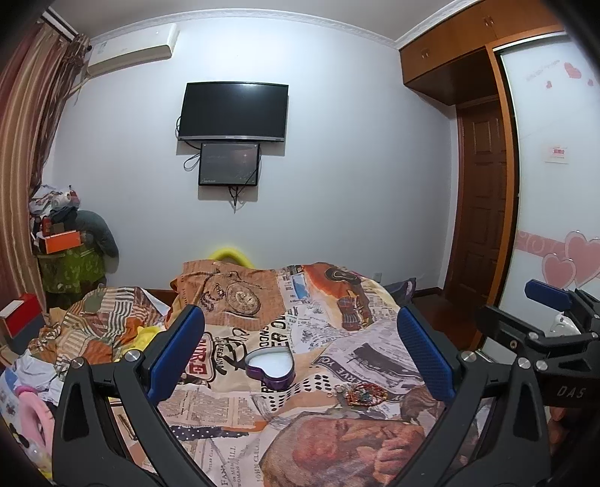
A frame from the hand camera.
| camera-to-purple heart-shaped box @ (270, 365) distance | 0.40 metres |
| camera range to the surface at (433, 263) | 2.07 metres |
| the TV @ (233, 111) z-depth | 1.32 metres |
| distance to the wooden door @ (483, 209) minus distance to the patterned bedspread @ (322, 330) | 0.99 metres |
| the surface at (150, 79) observed depth | 1.15 metres |
